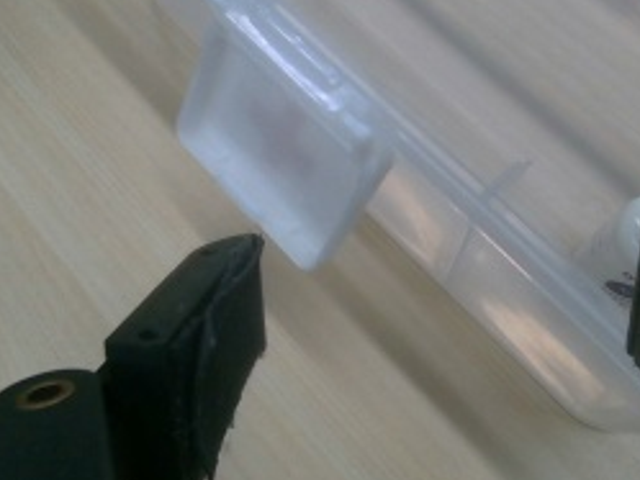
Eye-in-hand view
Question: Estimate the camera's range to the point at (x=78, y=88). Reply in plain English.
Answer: Maybe 0.257 m.

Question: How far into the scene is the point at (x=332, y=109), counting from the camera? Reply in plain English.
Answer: Somewhere near 0.137 m.

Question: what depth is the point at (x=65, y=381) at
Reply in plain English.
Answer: I'd estimate 0.071 m.

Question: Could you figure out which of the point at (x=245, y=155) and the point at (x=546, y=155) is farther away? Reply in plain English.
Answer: The point at (x=546, y=155) is deeper.

